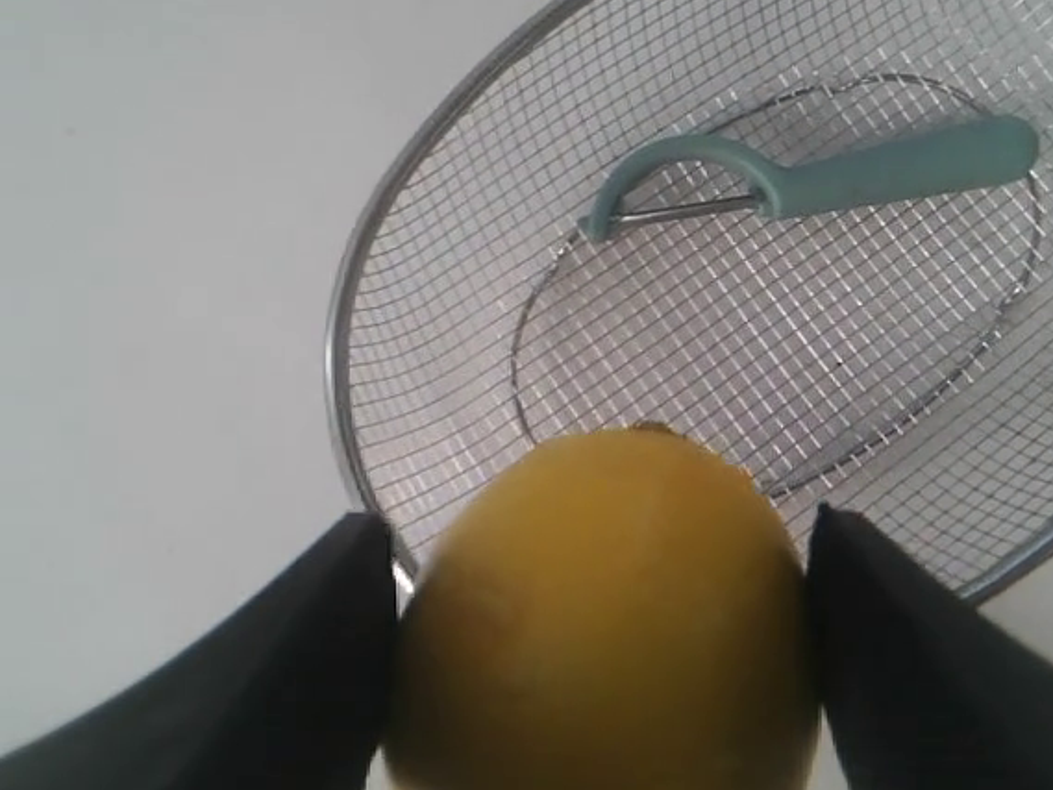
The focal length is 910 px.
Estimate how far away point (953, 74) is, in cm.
34.2
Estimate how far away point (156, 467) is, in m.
0.310
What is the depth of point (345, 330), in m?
0.252
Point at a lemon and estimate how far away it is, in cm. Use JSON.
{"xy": [602, 661], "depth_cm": 9.5}
